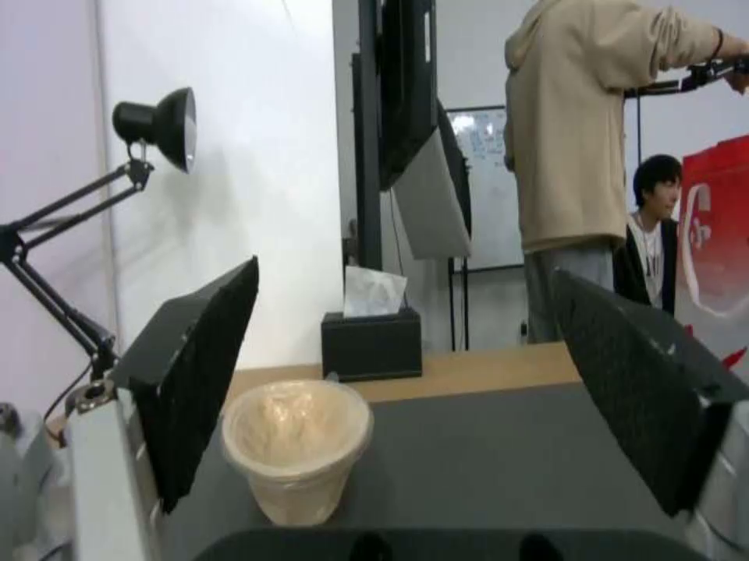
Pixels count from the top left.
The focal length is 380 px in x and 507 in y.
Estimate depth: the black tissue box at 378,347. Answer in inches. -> 29.4 inches
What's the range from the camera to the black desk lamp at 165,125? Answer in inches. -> 27.2 inches
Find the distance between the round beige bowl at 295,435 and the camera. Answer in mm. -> 466 millimeters
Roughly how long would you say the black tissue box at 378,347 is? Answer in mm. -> 193 millimeters
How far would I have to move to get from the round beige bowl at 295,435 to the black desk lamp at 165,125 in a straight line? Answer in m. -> 0.509 meters
